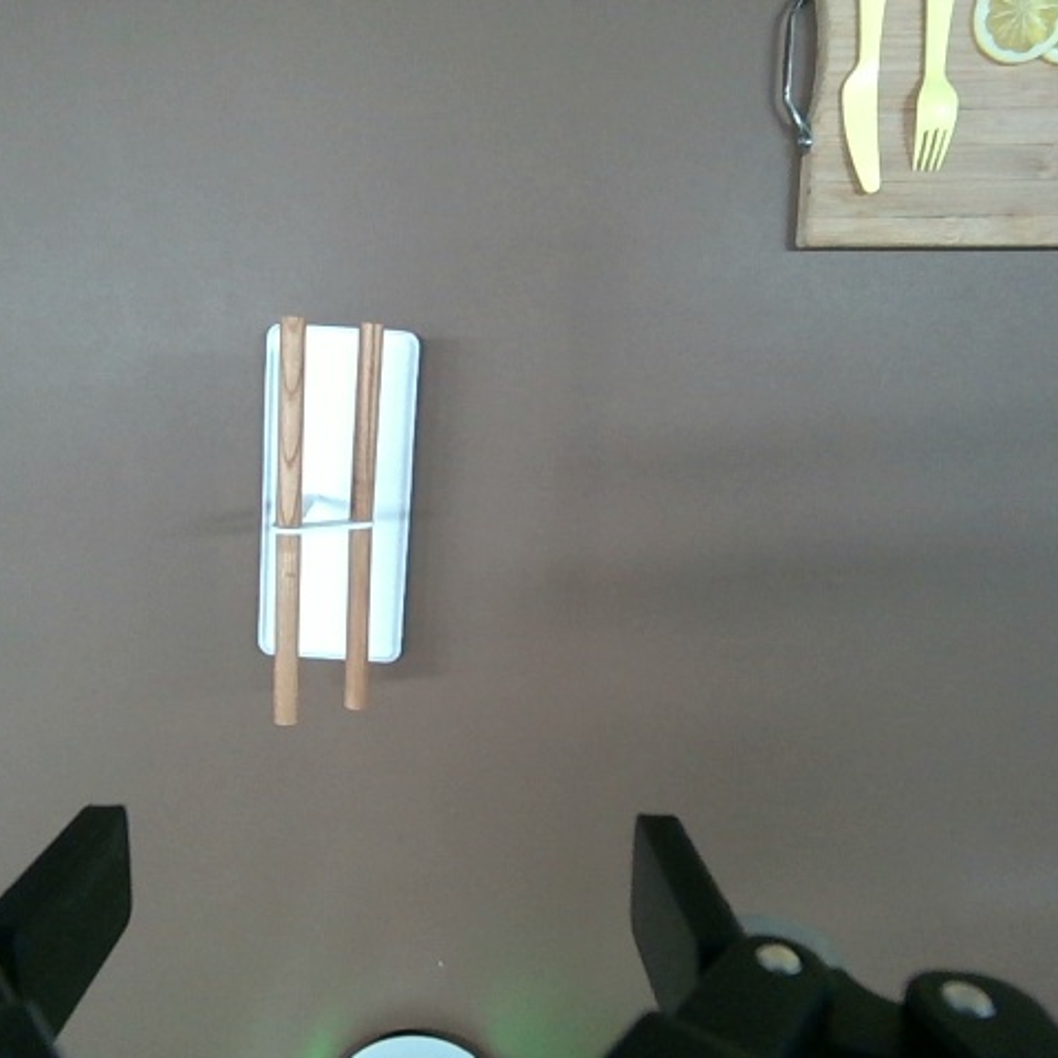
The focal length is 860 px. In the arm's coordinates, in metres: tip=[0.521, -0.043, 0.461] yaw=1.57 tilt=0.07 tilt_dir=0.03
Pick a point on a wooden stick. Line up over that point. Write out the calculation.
Wooden stick: at (369, 353)
Going straight down, the gripper lands at: (421, 522)
Gap right in the image ≈ -0.026 m
Gap up in the image ≈ 0.115 m
Image right, in the arm's axes = (cos(yaw), sin(yaw)) = (cos(1.57), sin(1.57)) = (0.001, 1.000)
Image up, in the arm's axes = (-sin(yaw), cos(yaw)) = (-1.000, 0.001)
Move = gap right * image right + gap up * image up = -0.026 * (0.001, 1.000) + 0.115 * (-1.000, 0.001) = (-0.115, -0.026) m
Goal = tip + move = (0.521, -0.043) + (-0.115, -0.026) = (0.406, -0.069) m
Length of the move = sqrt((-0.115)^2 + (-0.026)^2) = 0.118 m
Already lined up (within 0.02 m)? 0.118 >= 0.02, so no
